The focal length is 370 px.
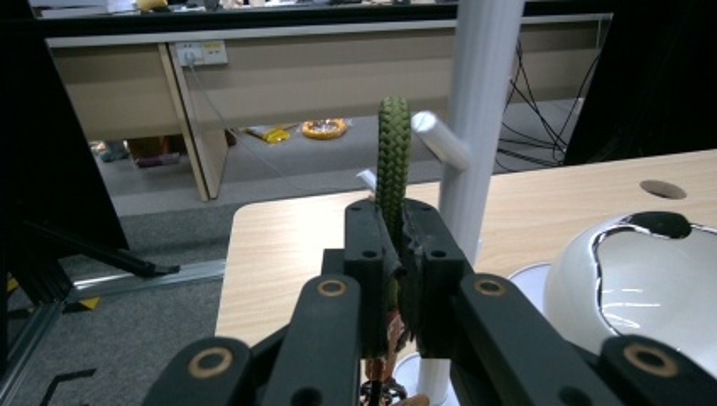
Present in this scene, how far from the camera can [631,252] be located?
0.805 feet

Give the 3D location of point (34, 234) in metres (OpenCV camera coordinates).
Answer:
(-0.924, 0.088, 1.039)

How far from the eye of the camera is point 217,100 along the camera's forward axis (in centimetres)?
145.6

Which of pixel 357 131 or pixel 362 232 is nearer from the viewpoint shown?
pixel 362 232

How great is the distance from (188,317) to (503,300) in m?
1.21

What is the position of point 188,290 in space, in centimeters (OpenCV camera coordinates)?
(-55.2, 28.2, 119.0)

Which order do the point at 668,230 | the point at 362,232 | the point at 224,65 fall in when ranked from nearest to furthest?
the point at 362,232 < the point at 668,230 < the point at 224,65

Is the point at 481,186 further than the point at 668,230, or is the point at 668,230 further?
the point at 668,230

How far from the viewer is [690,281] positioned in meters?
0.25

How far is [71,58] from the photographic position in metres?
1.26

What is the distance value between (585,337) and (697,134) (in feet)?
4.43

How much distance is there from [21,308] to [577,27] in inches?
90.07

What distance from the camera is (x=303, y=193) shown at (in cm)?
171.2

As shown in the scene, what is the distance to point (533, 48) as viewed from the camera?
1.58 m

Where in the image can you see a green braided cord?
(391, 159)

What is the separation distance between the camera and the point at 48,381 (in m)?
0.93

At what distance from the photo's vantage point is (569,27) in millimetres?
1558

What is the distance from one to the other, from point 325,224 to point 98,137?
1.44 metres
